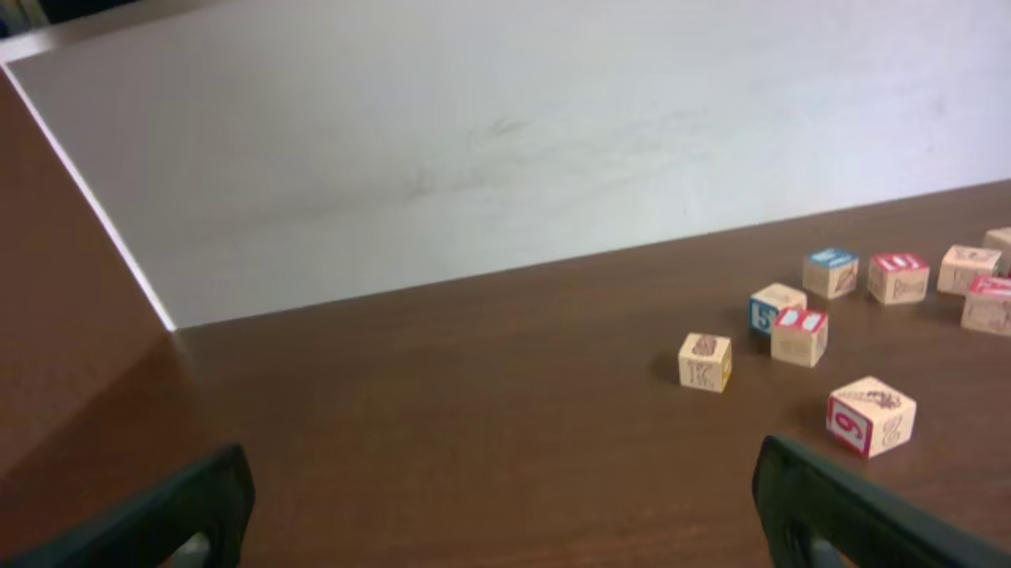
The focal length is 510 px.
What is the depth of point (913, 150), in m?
0.563
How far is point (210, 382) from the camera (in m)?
0.559
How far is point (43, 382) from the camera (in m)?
0.548
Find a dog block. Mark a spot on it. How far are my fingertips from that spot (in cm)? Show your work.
Where the fingertips would meet: pixel (501, 466), depth ≈ 9.5 cm
Dog block: pixel (901, 270), depth ≈ 40.6 cm
Forward = object depth − fingertip depth = 40.6 − 9.5 = 31.1 cm
Right of the fingertips ≈ 31.6 cm
Down from the fingertips ≈ -4.5 cm
Straight-line distance = √(forward² + right² + down²) = √(31.1² + 31.6² + (-4.5)²) = 44.6 cm
